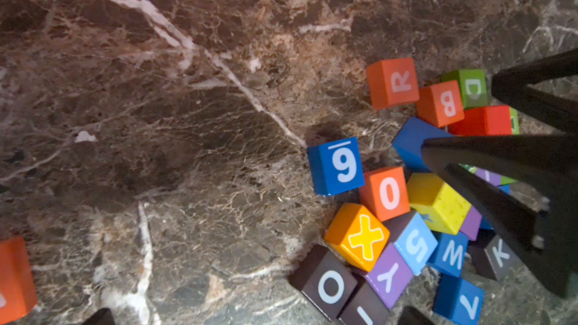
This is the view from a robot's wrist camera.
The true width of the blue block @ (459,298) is 3.4 cm.
